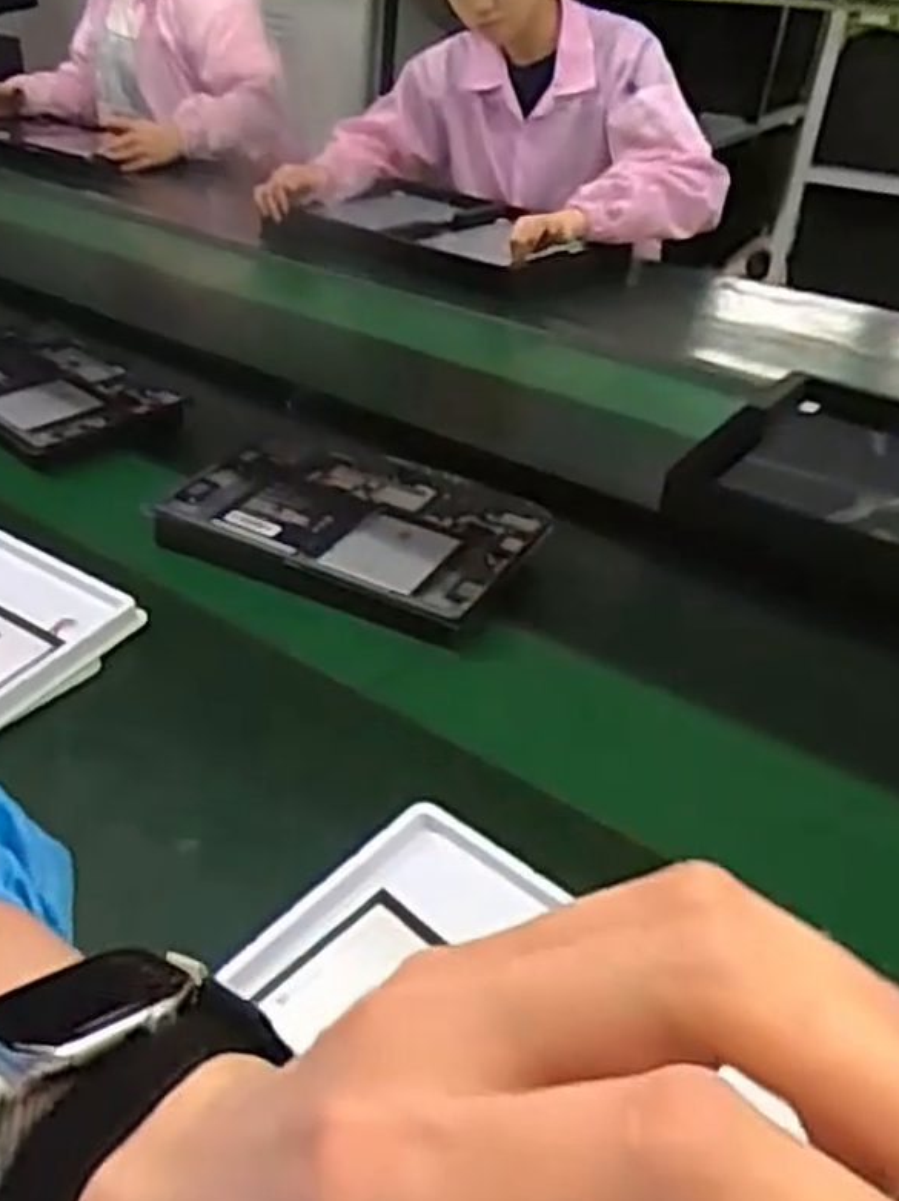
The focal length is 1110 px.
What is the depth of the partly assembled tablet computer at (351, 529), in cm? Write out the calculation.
Opposite edges: (193, 475), (504, 580)
Actual span ~ 24.9 cm
Span in pixels = sqrt((504 - 193)**2 + (580 - 475)**2) = 328 px
Depth = focal length * actual span / span in pixels = 1110 * 24.9 / 328 = 84.3 cm
